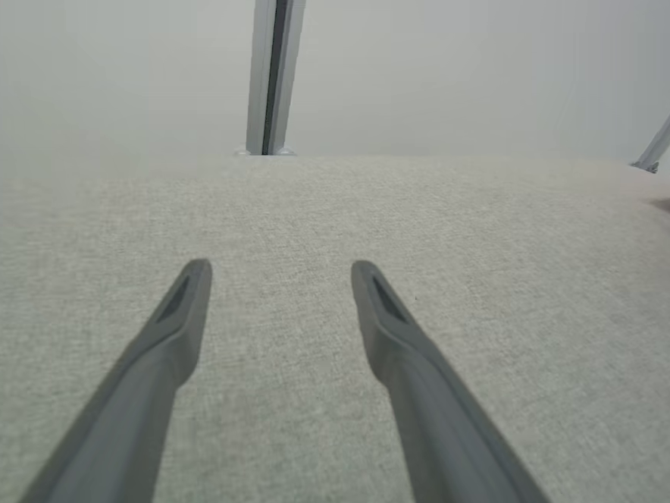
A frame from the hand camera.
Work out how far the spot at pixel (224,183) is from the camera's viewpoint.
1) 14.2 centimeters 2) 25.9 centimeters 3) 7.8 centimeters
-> 2
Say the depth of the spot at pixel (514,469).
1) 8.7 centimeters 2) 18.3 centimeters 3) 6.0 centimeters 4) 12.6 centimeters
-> 3
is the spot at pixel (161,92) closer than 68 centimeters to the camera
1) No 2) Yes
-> 2
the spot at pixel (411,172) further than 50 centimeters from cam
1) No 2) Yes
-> 1
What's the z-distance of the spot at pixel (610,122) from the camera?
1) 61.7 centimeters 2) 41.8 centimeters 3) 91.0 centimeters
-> 3
